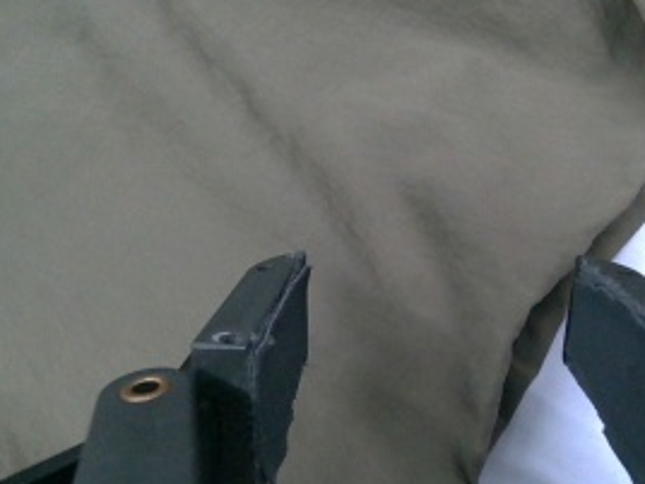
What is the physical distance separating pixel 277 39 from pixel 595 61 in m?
0.116

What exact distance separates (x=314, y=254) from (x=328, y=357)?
0.036 meters

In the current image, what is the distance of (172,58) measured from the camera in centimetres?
21.4

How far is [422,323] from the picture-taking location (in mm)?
134

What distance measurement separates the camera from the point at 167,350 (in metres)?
0.137

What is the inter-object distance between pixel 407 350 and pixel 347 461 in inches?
1.19

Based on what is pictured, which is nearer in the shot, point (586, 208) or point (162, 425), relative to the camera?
point (162, 425)

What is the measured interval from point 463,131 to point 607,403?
0.353 ft

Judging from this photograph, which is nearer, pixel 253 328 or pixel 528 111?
pixel 253 328

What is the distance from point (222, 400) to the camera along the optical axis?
0.235 feet

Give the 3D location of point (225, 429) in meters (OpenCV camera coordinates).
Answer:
(-0.013, 0.025, 0.072)

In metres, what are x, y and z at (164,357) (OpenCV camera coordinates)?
(-0.038, 0.028, 0.133)

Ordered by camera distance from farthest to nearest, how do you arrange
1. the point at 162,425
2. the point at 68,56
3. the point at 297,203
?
the point at 68,56, the point at 297,203, the point at 162,425

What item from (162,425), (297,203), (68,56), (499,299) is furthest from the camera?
(68,56)

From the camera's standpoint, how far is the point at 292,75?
19.4cm

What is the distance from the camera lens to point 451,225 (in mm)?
147

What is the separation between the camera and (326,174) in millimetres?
167

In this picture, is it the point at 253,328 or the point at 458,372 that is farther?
the point at 458,372

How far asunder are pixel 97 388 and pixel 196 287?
1.42 inches

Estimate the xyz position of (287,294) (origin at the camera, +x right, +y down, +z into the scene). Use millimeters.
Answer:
(-5, 9, 87)

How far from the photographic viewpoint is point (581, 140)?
0.155 m

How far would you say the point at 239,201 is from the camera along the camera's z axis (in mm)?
170

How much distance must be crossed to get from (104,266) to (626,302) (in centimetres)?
14.6
